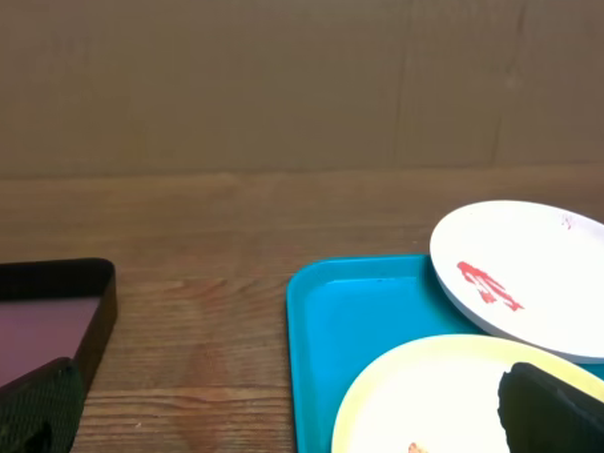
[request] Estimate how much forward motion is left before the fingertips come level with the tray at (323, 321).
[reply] Something like 0.209 metres.
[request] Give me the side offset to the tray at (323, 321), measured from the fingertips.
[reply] From here, 0.025 metres right.
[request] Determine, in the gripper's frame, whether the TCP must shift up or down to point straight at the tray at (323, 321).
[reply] Go down.
